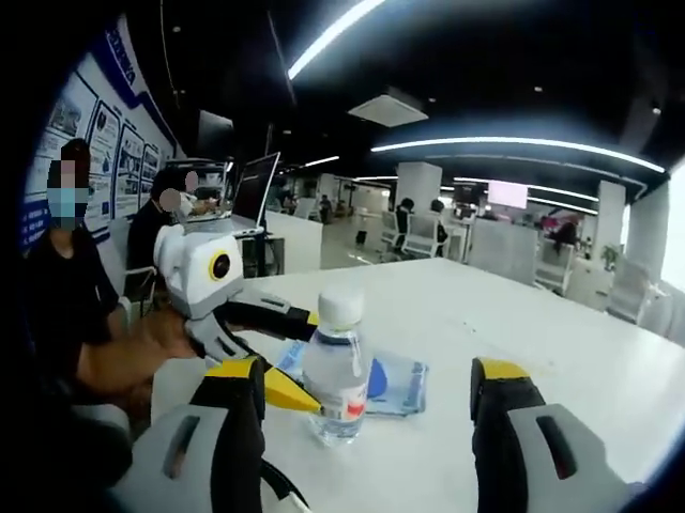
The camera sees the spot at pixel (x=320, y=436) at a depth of 0.190m.
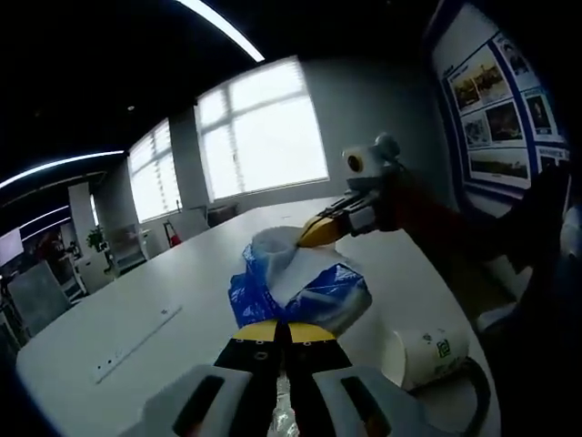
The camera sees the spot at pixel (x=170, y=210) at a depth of 3.221m.
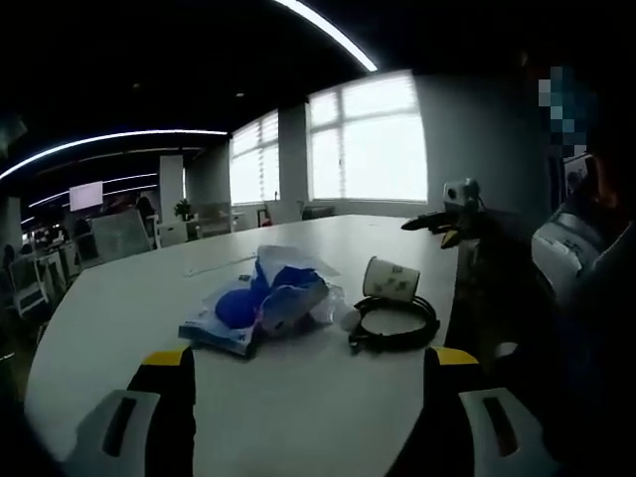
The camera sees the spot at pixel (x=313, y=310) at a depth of 0.293m.
